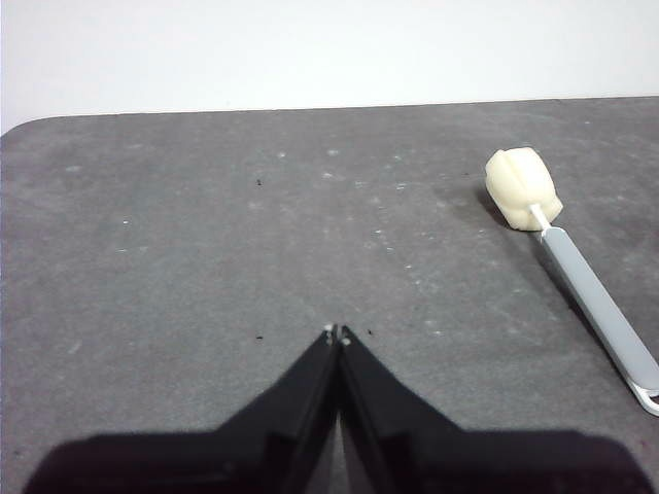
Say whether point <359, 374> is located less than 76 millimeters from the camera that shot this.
nope
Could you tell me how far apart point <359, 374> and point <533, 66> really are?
Close to 815 millimeters.
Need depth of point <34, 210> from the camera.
Around 457 millimeters.
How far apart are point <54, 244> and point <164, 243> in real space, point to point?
They're about 93 millimeters apart.
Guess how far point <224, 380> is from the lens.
276 millimeters.
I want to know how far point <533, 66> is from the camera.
Estimated at 775 millimeters.
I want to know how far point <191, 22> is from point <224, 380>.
585 millimeters
